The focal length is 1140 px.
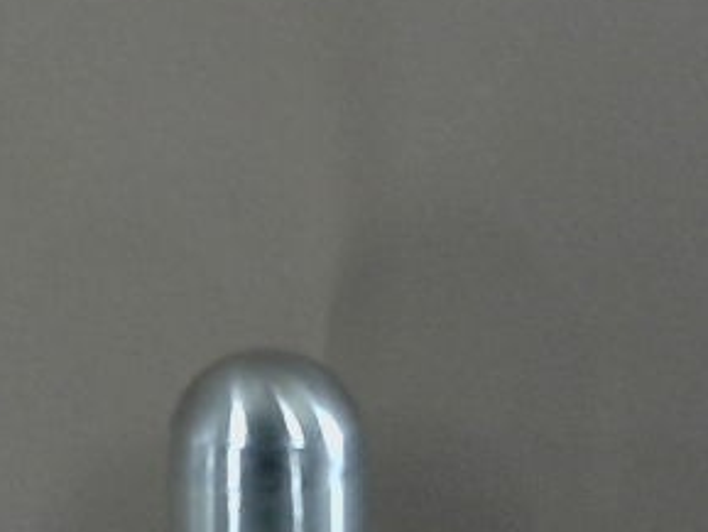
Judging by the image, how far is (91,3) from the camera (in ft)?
0.55

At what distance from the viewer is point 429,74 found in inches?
6.71

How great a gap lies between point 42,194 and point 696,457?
0.340ft

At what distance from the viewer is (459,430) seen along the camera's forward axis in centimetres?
17.5

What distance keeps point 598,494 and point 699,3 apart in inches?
2.88

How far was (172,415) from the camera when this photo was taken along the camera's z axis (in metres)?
0.17

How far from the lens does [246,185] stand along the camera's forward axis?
0.17m

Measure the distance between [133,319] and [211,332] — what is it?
1.2cm

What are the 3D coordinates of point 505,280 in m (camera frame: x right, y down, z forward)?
(0.022, 0.002, 0.174)

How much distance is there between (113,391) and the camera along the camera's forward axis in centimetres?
17.0

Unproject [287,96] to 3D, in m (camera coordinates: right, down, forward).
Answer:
(-0.010, -0.025, 0.169)

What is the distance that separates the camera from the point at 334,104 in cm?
17.0

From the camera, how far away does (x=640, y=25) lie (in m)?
0.17

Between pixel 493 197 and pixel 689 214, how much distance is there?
0.093ft

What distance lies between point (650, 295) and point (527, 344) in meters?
0.02

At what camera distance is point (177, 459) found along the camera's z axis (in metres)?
0.17

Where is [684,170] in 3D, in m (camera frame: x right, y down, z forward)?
(0.048, -0.014, 0.175)

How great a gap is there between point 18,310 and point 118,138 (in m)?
0.03
